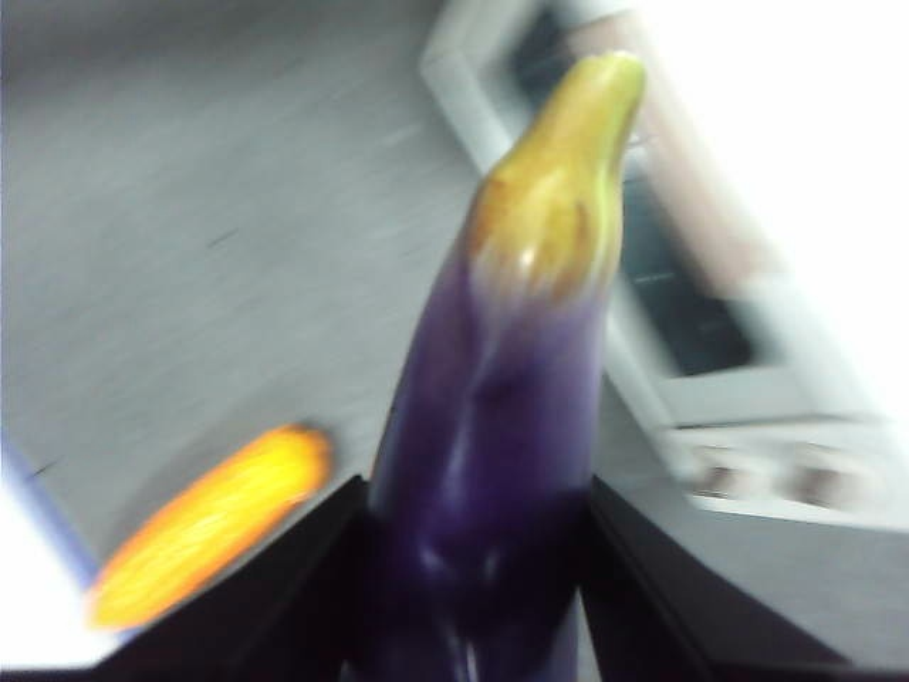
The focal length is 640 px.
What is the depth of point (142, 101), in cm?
39.3
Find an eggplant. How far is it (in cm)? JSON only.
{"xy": [477, 489], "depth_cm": 8.6}
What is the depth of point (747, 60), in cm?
25.7
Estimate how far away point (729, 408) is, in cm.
36.1
